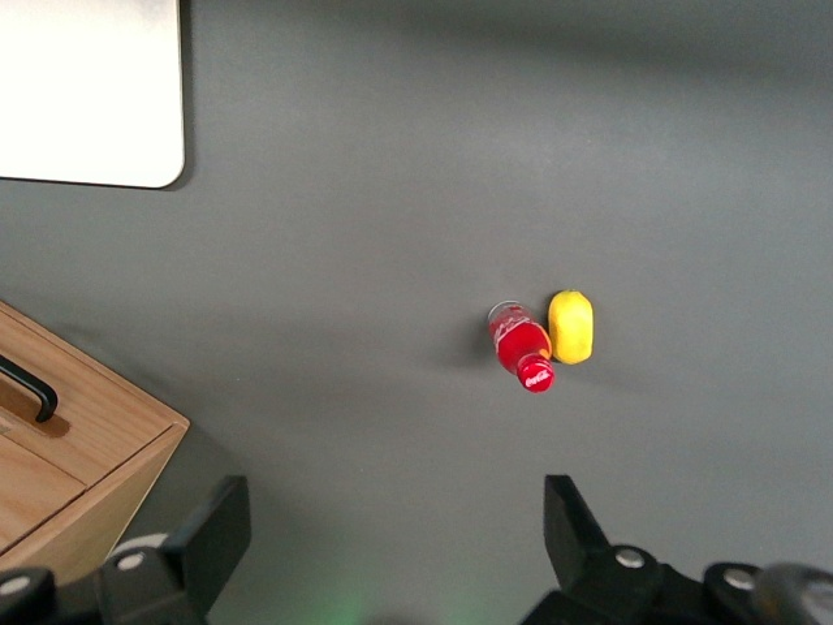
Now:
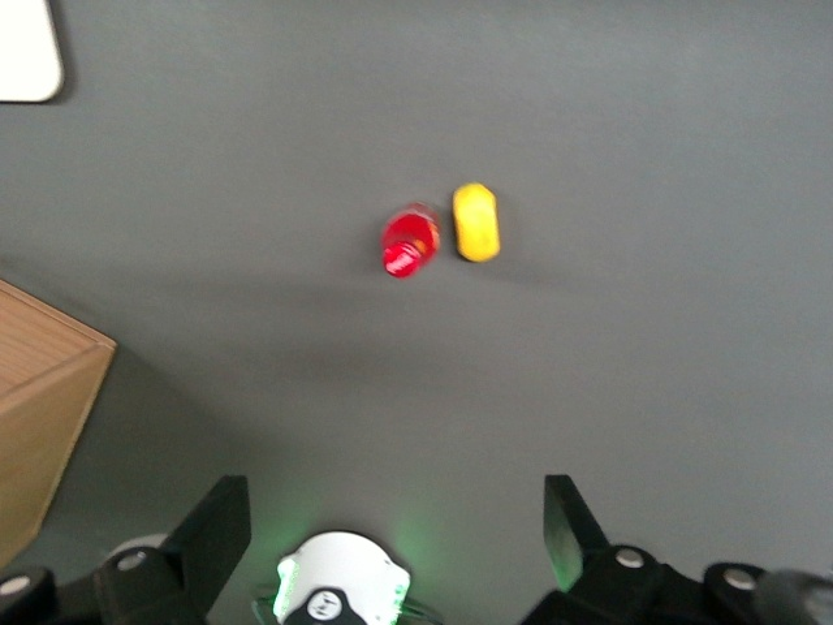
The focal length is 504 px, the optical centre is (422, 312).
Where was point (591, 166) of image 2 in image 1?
[679, 279]
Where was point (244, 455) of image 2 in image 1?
[304, 542]
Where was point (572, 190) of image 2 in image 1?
[659, 300]
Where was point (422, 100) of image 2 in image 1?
[525, 210]
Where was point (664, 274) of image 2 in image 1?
[741, 382]
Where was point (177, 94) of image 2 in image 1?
[291, 188]
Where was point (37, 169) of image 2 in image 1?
[139, 249]
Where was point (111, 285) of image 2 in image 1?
[193, 364]
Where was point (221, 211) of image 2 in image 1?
[318, 299]
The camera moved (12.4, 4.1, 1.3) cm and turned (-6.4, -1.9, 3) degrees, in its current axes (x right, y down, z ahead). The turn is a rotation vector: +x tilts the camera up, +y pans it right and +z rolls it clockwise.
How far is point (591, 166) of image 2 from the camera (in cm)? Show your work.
In image 1: (679, 279)
Lens distortion: small
Corrected for the turn = (679, 279) rotated by (6.4, 1.9, -3) degrees = (701, 206)
Parallax in x = 701 - 591 = 110 px
Pixels from centre = 701 - 422 = 279 px
Depth = (focal length * move right - pixels from centre * move ahead) / parallax = (504 * 12.4 - 279 * 1.3) / 110 = (6249.6 - 362.7) / 110 = 5886.9 / 110 = 53.5 cm
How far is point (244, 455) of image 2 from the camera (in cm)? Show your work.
In image 1: (304, 542)
Lens distortion: small
Corrected for the turn = (304, 542) rotated by (6.4, 1.9, -3) degrees = (336, 481)
Parallax in x = 336 - 244 = 92 px
Pixels from centre = 336 - 422 = -86 px
Depth = (focal length * move right - pixels from centre * move ahead) / parallax = (504 * 12.4 - (-86) * 1.3) / 92 = (6249.6 - (-111.8)) / 92 = 6361.4 / 92 = 69.1 cm
